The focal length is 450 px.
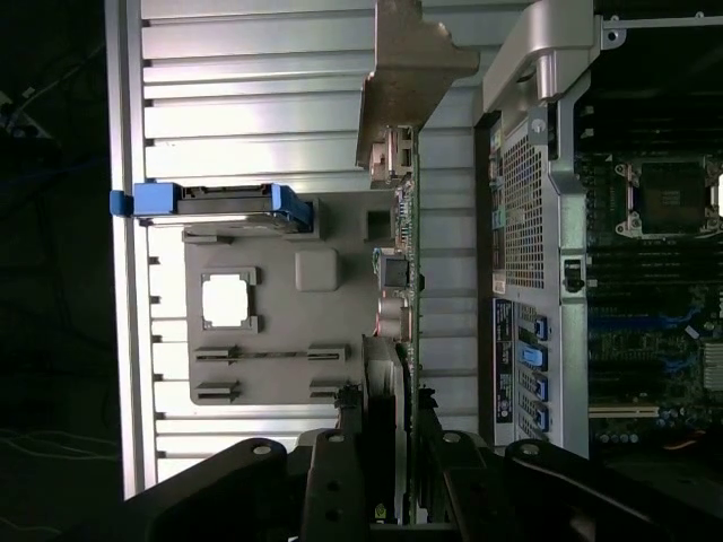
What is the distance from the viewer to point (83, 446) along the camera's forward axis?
133.6 centimetres

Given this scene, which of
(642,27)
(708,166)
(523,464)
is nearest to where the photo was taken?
(523,464)

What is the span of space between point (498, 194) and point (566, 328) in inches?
6.42

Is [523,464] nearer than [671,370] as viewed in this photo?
Yes

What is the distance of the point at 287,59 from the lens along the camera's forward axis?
442mm

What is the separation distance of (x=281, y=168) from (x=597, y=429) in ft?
1.300

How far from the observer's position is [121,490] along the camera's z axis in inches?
52.38

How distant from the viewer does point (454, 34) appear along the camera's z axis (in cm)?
43.1

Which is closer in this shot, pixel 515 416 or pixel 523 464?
pixel 523 464

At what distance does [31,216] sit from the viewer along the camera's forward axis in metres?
1.325

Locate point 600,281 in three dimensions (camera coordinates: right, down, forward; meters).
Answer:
(0.225, 0.005, 0.414)

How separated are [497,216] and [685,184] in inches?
7.12

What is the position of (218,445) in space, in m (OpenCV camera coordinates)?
(-0.146, 0.174, 0.455)

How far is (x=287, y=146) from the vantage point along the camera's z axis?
1.460 feet

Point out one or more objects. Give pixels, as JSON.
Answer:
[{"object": "gpu", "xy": [399, 282]}]

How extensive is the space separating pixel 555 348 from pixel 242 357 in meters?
0.281

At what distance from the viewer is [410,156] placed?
0.139 meters

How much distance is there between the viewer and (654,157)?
410 millimetres
